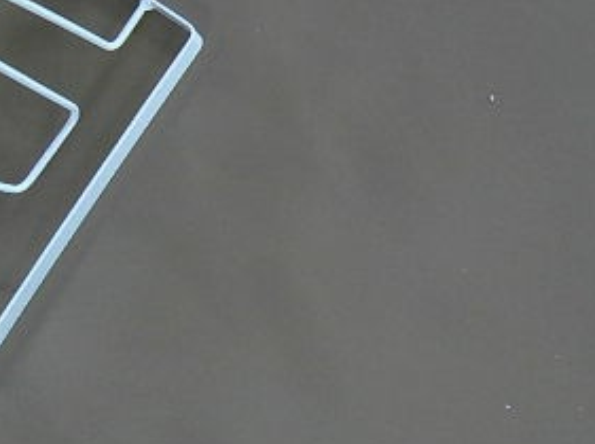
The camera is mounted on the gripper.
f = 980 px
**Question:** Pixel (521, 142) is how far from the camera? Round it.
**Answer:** 42 cm.

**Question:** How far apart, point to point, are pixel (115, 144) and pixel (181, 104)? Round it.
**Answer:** 3 cm.

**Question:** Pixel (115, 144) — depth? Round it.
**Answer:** 44 cm.

